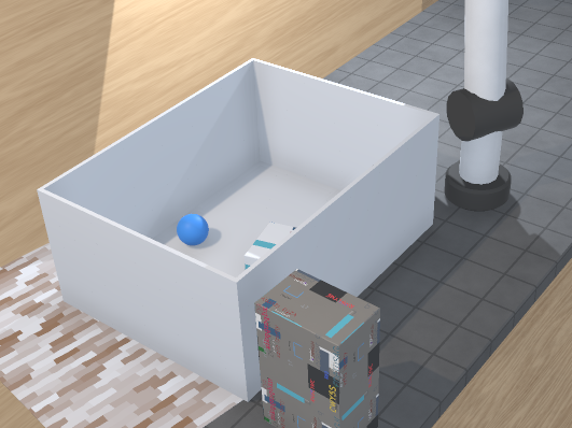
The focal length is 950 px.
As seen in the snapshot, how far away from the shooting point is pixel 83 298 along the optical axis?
1.150 metres

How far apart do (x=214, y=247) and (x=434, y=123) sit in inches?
13.00

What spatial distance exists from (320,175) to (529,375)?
0.958m

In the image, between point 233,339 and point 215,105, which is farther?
point 215,105

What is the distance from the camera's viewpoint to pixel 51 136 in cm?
164.9

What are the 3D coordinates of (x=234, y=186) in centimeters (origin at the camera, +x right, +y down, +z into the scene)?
(-7.5, -4.0, 137.9)

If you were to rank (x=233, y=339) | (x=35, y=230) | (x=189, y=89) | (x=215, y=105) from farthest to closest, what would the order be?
(x=189, y=89)
(x=35, y=230)
(x=215, y=105)
(x=233, y=339)

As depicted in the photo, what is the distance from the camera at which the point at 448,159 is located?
1.419m

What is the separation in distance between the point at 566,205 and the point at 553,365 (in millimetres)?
896

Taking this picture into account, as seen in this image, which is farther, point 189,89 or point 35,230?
point 189,89

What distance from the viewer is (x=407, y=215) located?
3.978 feet

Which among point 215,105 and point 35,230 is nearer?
point 215,105

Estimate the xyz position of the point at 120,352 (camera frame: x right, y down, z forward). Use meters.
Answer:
(-0.195, 0.163, 1.107)

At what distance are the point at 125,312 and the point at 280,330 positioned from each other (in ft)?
0.875

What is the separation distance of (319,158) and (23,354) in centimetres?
49.7

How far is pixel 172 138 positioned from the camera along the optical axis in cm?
124.9

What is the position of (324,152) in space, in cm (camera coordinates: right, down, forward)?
(5.5, -8.7, 134.0)

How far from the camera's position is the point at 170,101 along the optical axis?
73.88 inches

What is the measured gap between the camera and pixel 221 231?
1.289m

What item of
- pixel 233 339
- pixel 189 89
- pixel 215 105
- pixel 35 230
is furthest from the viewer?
pixel 189 89

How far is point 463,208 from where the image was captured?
4.294ft

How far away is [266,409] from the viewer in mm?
997

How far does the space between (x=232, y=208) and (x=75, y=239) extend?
29.8 centimetres
